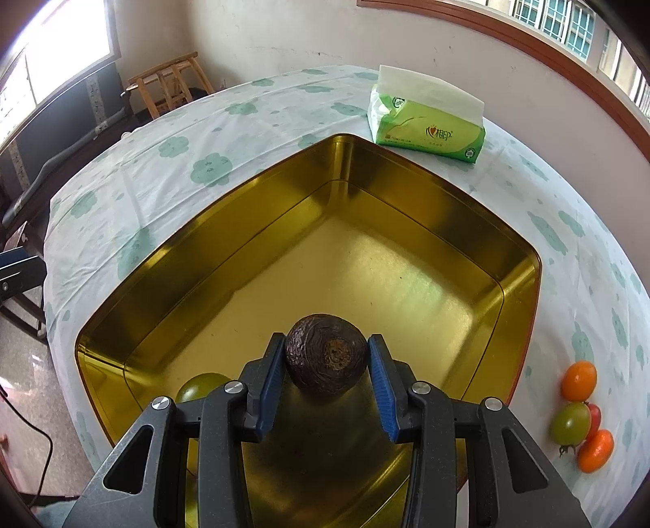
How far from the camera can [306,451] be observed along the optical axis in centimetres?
10.8

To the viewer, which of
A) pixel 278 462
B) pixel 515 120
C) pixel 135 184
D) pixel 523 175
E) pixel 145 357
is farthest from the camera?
pixel 515 120

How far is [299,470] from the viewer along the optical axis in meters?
0.10

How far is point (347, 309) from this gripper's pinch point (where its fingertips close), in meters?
0.03

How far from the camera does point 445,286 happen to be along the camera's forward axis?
16.1cm

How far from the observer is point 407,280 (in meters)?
0.16

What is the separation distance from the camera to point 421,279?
163 millimetres

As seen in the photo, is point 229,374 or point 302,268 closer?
point 229,374

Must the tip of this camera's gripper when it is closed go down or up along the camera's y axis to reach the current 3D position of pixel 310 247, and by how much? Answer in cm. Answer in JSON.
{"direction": "up", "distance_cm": 5.5}

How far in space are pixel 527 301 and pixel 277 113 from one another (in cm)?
35.0

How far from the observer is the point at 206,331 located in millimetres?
138

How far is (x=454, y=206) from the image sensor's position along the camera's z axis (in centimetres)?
15.3

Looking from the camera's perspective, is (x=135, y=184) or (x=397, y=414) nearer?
(x=397, y=414)

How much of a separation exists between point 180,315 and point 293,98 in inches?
14.23

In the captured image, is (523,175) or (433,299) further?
(523,175)

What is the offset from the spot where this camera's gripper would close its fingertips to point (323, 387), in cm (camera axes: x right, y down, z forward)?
(-0.2, 1.2, -2.9)

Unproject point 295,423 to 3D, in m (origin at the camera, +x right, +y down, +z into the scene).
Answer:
(-0.016, 0.079, 0.115)

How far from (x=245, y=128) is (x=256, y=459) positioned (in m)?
0.33

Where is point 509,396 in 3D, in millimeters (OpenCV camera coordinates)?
(80, 53, 78)

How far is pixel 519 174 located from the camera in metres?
0.26

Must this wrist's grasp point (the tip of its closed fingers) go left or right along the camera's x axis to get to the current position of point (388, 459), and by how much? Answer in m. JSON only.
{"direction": "right", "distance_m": 0.033}

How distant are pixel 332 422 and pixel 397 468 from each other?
0.05m

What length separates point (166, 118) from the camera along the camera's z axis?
30.8cm

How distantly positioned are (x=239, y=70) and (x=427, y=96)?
1663 mm

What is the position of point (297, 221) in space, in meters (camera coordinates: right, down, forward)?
(-0.021, -0.040, 0.183)

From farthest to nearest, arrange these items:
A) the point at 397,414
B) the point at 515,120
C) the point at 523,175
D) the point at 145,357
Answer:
the point at 515,120, the point at 523,175, the point at 145,357, the point at 397,414

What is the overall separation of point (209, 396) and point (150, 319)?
93 millimetres
